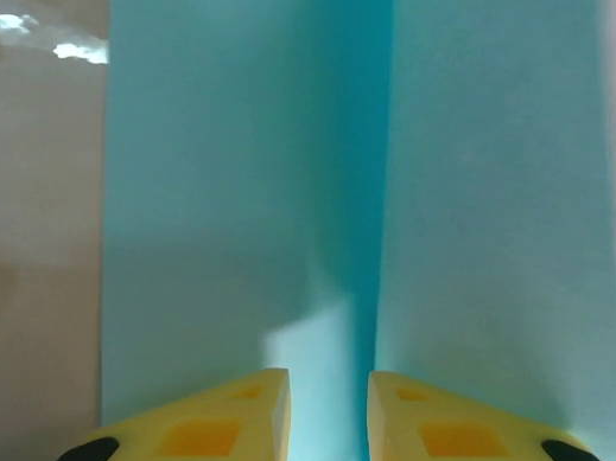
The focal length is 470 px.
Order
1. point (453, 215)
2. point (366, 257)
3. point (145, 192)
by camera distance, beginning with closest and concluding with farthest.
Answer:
point (145, 192), point (453, 215), point (366, 257)

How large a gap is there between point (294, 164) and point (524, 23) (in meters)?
0.04

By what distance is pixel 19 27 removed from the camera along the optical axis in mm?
48

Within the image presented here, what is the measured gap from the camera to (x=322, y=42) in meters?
0.08

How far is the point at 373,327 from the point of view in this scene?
0.12 meters

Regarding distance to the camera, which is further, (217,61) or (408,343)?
(408,343)

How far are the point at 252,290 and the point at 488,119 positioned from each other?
52 millimetres

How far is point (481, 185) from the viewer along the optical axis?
83 millimetres

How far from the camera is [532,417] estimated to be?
0.08 m

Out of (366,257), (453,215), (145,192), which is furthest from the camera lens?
(366,257)

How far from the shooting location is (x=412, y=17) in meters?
0.09

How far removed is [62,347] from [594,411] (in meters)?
0.08

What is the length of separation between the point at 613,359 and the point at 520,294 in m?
0.02

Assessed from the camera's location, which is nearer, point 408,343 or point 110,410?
point 110,410

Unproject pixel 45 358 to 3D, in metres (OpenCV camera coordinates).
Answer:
(-0.036, 0.018, 0.065)

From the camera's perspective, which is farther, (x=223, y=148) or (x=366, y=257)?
(x=366, y=257)

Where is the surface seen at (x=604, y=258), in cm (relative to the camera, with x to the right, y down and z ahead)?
(4.8, 0.5, 7.3)

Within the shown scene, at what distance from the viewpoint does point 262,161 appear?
7.9 cm

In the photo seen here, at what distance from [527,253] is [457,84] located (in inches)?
1.28

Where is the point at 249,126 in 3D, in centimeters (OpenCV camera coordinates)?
(-0.9, -1.6, 7.4)

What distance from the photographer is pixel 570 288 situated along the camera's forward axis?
75 millimetres

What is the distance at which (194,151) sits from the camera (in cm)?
6.8
